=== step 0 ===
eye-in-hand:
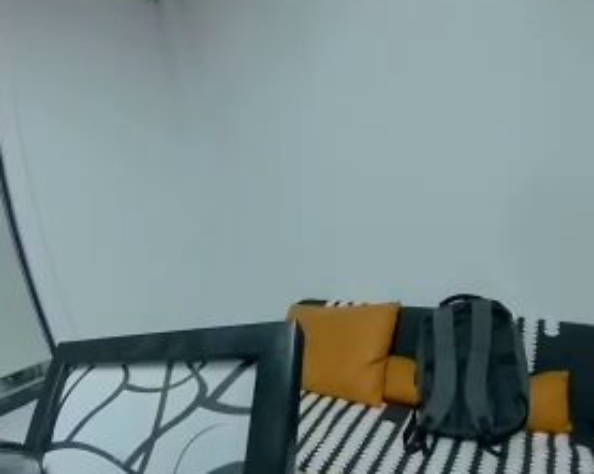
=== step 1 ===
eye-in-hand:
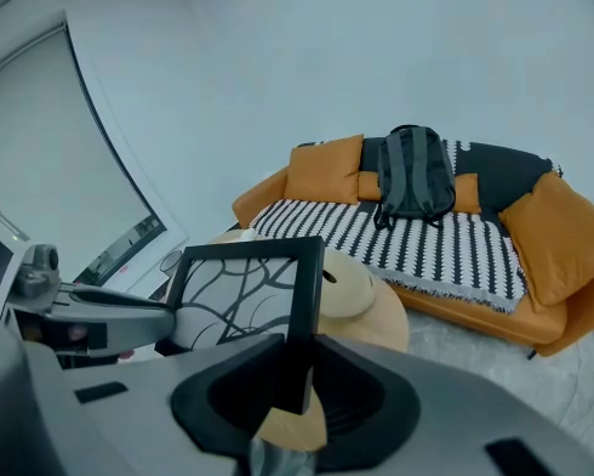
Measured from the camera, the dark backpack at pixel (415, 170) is 2 ft away.
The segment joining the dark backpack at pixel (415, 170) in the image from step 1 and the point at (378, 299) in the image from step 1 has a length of 2 ft.
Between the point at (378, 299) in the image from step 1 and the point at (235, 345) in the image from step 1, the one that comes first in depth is the point at (235, 345) in the image from step 1.
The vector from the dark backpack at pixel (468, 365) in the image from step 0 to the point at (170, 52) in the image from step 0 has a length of 7 ft.
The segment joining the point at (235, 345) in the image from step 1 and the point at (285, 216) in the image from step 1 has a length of 3 ft.
